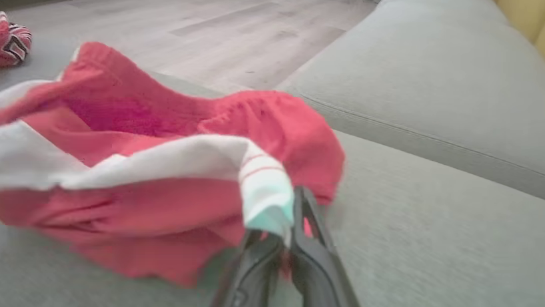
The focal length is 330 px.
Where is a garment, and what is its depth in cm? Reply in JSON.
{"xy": [109, 160], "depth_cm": 14.0}
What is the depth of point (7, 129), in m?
0.145
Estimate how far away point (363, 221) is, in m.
0.235
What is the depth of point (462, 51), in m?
0.714
